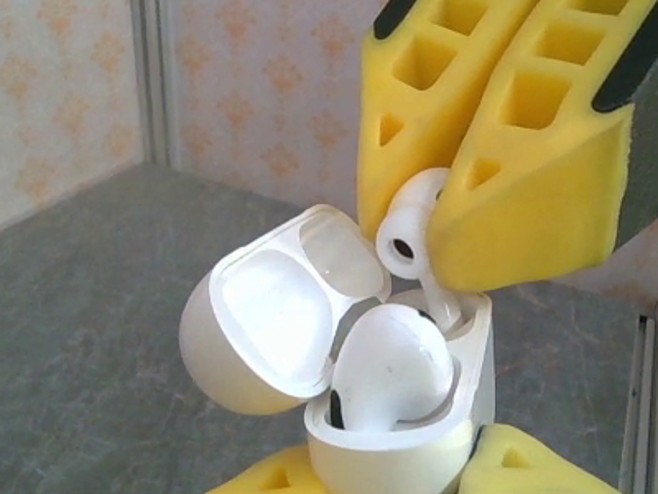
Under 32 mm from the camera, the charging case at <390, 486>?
no
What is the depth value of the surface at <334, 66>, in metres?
It's roughly 0.816 m from the lens.
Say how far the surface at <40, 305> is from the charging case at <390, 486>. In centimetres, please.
Roughly 65.4 cm in a straight line.
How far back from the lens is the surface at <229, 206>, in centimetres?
Approximately 86.1 cm.
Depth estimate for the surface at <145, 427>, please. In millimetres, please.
Its depth is about 533 mm.
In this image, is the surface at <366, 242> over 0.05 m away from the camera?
yes
